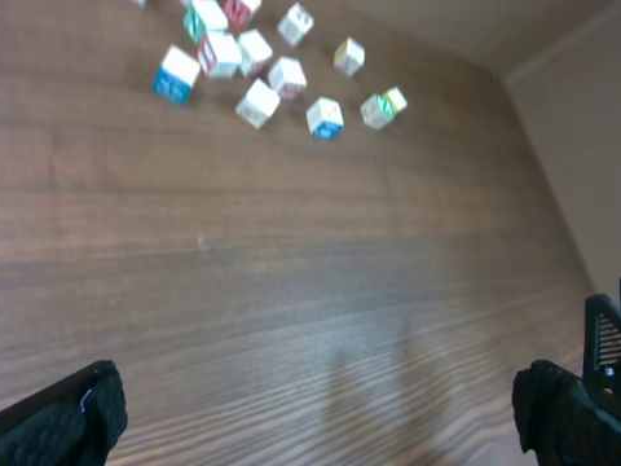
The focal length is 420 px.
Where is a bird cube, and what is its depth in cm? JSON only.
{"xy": [179, 70], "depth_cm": 37.7}
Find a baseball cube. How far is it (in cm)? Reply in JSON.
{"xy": [326, 122], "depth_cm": 48.6}
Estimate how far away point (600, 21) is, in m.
0.875
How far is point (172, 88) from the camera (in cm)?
38.5
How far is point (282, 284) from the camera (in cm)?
39.5
